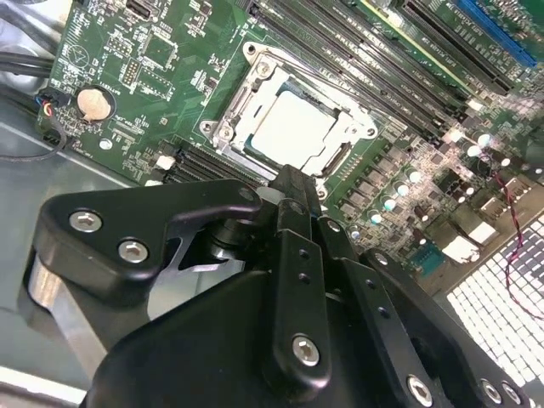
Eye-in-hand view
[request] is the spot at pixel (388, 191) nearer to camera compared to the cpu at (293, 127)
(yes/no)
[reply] no
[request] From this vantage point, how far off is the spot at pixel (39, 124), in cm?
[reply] approximately 22.1 cm
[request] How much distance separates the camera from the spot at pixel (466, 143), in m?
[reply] approximately 0.233 m
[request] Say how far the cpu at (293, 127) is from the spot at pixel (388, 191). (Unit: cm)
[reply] approximately 9.1 cm
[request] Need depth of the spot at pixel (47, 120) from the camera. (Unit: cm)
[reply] approximately 22.0 cm
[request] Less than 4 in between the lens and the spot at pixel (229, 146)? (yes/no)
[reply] no
